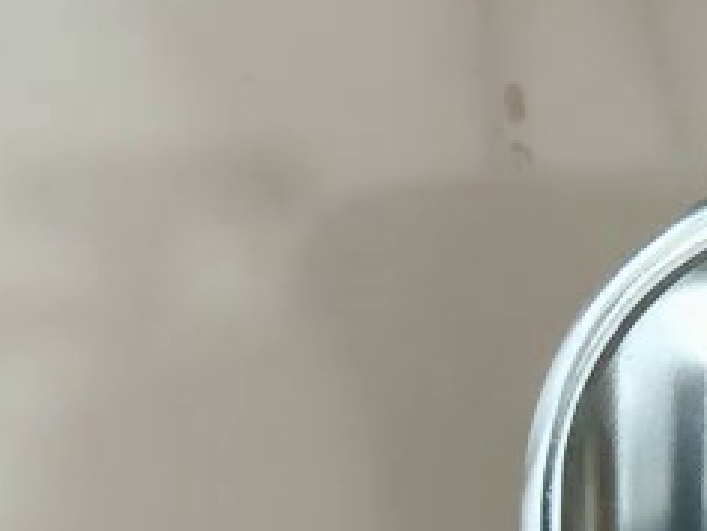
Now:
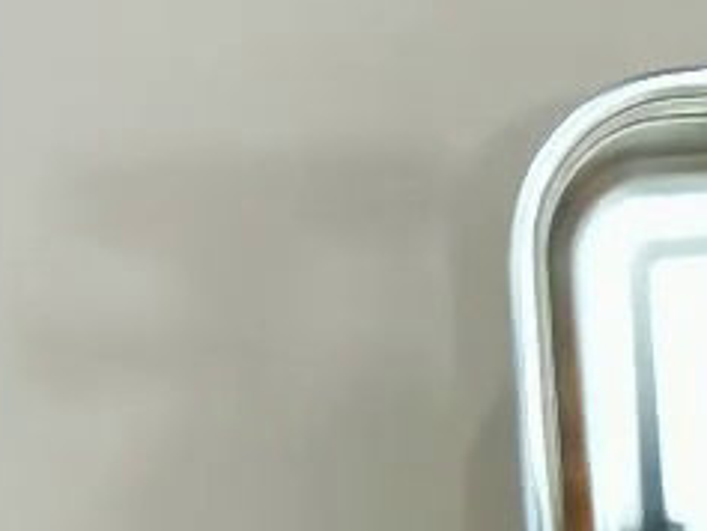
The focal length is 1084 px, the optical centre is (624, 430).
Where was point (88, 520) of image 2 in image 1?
out of view
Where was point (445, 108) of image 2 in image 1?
[133, 217]
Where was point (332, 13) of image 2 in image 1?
[48, 143]
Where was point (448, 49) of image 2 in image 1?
[134, 169]
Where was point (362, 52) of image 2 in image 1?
[71, 174]
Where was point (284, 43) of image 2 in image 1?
[14, 168]
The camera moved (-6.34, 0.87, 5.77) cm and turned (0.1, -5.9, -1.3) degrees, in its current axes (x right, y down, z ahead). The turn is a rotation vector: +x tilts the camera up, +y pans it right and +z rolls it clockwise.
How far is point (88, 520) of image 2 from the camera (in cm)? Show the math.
Same point in image 1: out of view, so can't triangulate
Estimated depth ≈ 22.2 cm
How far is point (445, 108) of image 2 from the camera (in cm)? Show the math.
Same point in image 1: (133, 217)
Lens distortion: too large to triangulate
Estimated depth ≈ 21.7 cm
